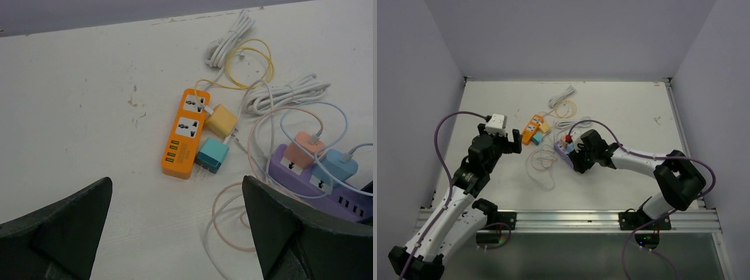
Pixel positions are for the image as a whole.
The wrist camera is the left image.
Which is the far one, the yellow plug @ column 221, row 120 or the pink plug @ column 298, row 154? yellow plug
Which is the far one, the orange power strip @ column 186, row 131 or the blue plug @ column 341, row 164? orange power strip
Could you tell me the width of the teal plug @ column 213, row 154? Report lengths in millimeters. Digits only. 41
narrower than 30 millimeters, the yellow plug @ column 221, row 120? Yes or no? No.
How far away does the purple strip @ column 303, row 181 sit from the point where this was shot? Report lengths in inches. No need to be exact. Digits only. 13
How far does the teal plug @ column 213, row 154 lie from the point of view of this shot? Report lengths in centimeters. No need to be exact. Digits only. 36
